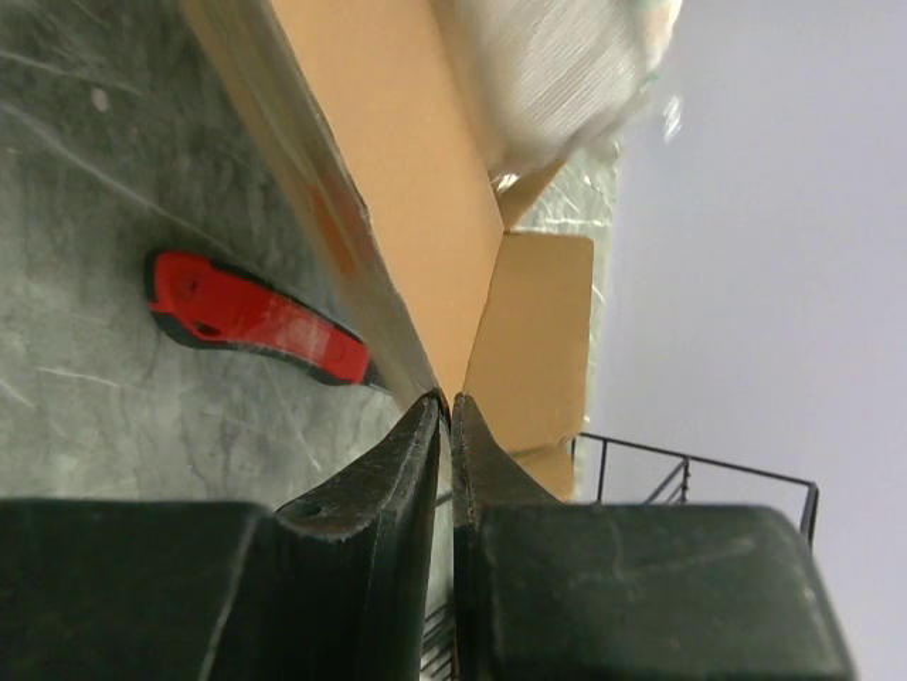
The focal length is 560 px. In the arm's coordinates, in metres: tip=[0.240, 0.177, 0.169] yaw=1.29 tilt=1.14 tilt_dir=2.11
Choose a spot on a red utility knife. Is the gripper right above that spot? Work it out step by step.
Red utility knife: at (209, 304)
Where the gripper would land: (145, 348)
Gap right in the image ≈ 0.017 m
Gap up in the image ≈ 0.020 m
Image right, in the arm's axes = (cos(yaw), sin(yaw)) = (cos(1.29), sin(1.29)) = (0.277, 0.961)
Image up, in the arm's axes = (-sin(yaw), cos(yaw)) = (-0.961, 0.277)
Move = gap right * image right + gap up * image up = 0.017 * (0.277, 0.961) + 0.020 * (-0.961, 0.277) = (-0.015, 0.022) m
Target = tip + move = (0.240, 0.177) + (-0.015, 0.022) = (0.225, 0.199) m
Distance to move = sqrt((-0.015)^2 + 0.022^2) = 0.027 m
Lined up (within 0.02 m)? 0.027 >= 0.02, so no
